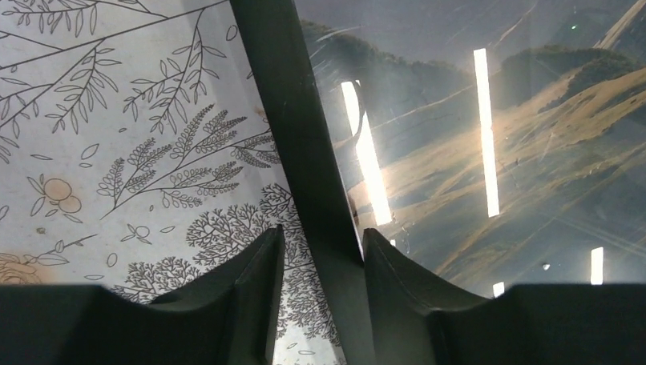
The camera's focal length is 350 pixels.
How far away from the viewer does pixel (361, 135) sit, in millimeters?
~153 mm
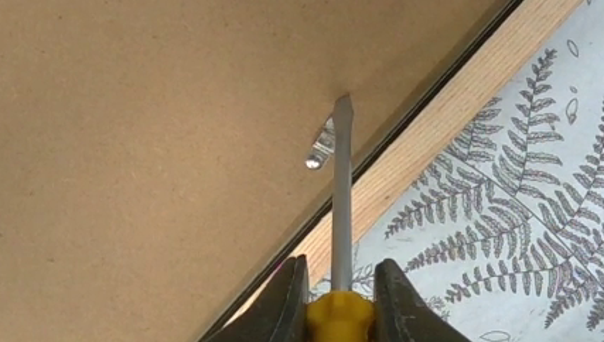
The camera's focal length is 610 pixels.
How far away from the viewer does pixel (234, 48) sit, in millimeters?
~209 mm
